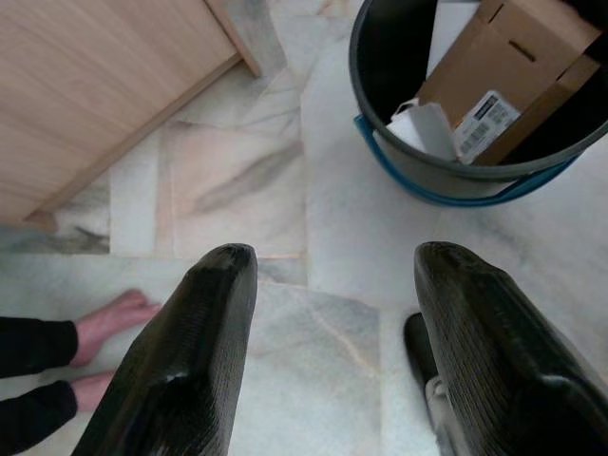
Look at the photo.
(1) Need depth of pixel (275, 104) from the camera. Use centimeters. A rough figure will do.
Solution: Looks like 78 cm.
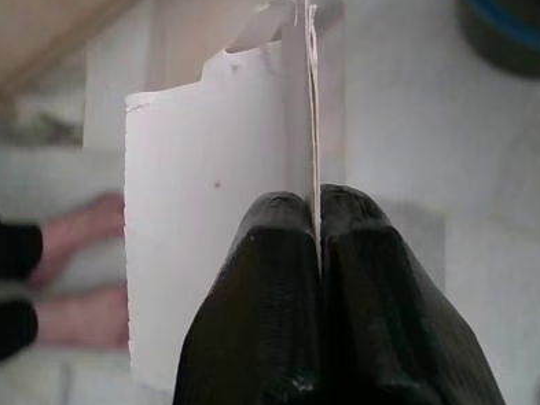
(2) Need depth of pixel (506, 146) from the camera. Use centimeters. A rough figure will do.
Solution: Looks like 69 cm.
